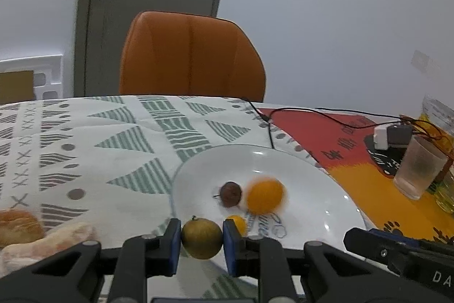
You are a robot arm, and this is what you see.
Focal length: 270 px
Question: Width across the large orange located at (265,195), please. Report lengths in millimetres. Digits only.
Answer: 40

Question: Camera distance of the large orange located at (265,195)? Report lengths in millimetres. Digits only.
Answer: 266

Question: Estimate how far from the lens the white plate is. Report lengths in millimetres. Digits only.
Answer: 289

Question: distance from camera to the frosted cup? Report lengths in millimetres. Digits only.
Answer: 356

